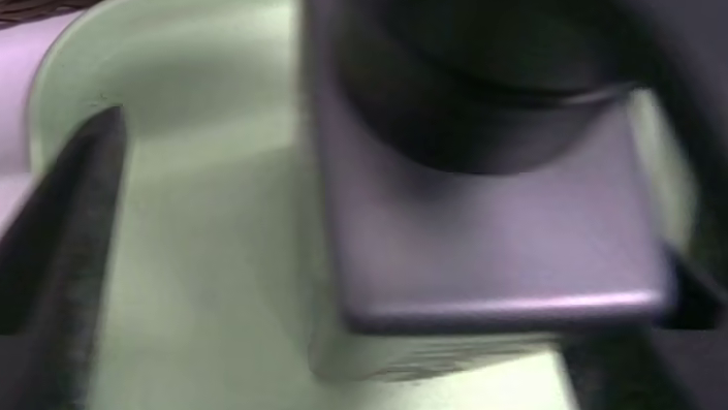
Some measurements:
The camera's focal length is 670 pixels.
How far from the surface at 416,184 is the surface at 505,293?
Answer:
~1.4 centimetres
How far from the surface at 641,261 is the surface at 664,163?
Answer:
~12.5 centimetres
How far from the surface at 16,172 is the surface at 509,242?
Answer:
~14.8 centimetres
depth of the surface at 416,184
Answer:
~7.2 centimetres
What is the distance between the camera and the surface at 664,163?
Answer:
~18.7 centimetres
